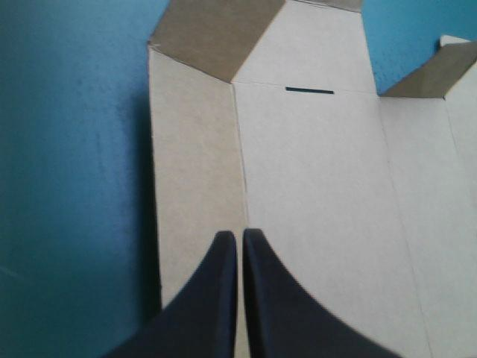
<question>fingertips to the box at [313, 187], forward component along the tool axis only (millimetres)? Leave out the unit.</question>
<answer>222</answer>
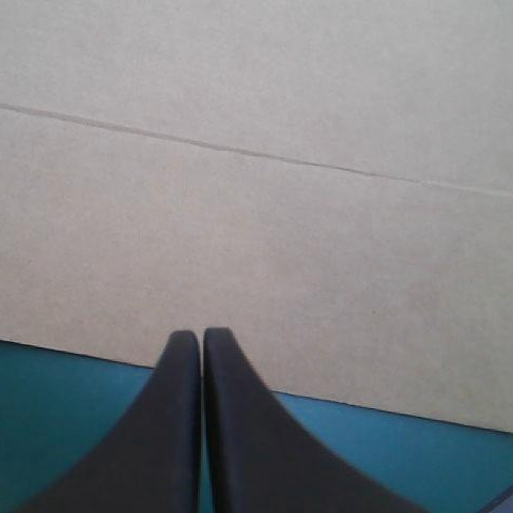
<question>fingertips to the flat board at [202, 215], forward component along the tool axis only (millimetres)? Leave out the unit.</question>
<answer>116</answer>
